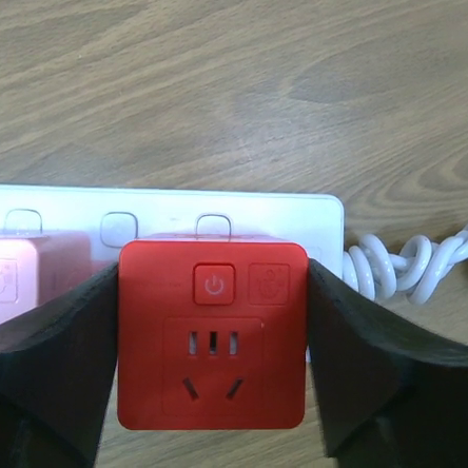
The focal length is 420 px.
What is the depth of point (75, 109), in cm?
21.0
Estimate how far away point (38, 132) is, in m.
0.209
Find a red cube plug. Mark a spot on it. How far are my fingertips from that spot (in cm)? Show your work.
Where the fingertips would meet: at (214, 271), depth ≈ 14.9 cm
Red cube plug: at (213, 309), depth ≈ 12.8 cm
Forward = object depth − fingertip depth = 12.8 − 14.9 = -2.1 cm
Right of the fingertips ≈ 0.1 cm
Down from the fingertips ≈ 0.9 cm
Distance = √(forward² + right² + down²) = √((-2.1)² + 0.1² + 0.9²) = 2.3 cm
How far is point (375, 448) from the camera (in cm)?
7.3
